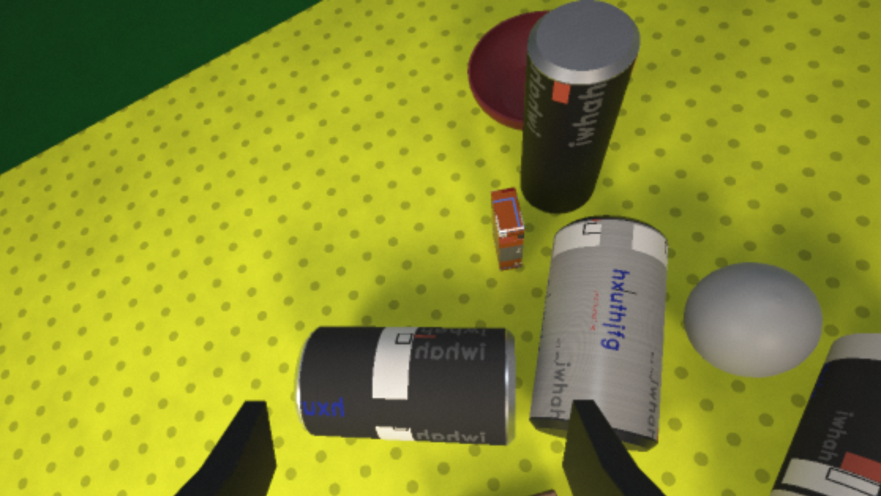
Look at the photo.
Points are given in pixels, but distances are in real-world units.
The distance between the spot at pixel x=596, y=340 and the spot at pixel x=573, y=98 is 12cm.
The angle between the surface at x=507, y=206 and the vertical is 90 degrees.
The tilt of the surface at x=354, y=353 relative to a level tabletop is 19 degrees.
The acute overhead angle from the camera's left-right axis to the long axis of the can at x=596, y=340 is 79 degrees.
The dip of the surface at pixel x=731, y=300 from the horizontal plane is 36 degrees.
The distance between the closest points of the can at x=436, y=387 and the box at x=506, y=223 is 5cm.
